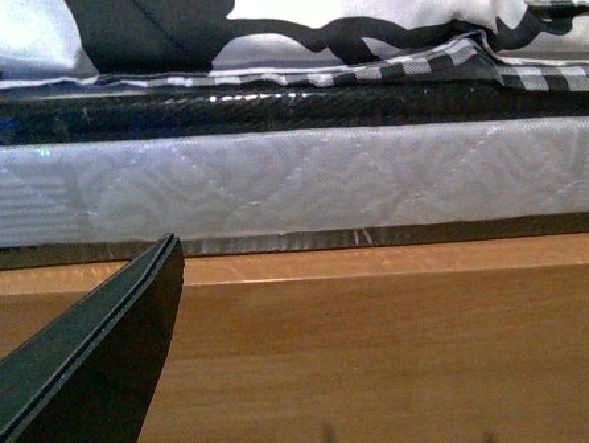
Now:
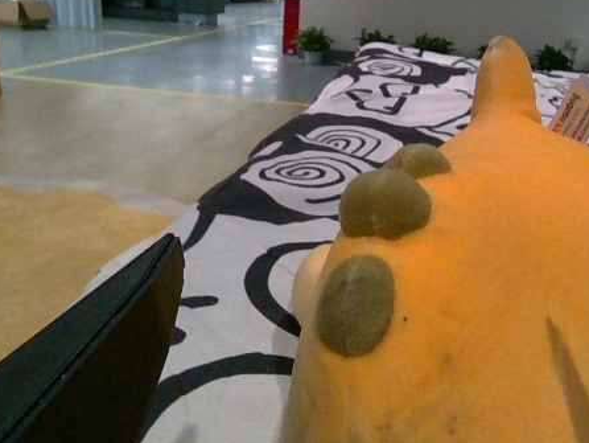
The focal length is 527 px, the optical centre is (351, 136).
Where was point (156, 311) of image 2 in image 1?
on the gripper
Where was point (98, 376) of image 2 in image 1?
on the gripper
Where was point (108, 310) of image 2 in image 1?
on the gripper
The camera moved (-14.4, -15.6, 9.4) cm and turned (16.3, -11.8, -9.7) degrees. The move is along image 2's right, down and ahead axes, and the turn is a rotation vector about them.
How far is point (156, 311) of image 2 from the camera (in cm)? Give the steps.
In image 1: it moves with the camera, so can't triangulate
Estimated depth ≈ 9.1 cm
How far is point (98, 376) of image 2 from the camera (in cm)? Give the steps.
In image 1: it moves with the camera, so can't triangulate
Estimated depth ≈ 7.3 cm
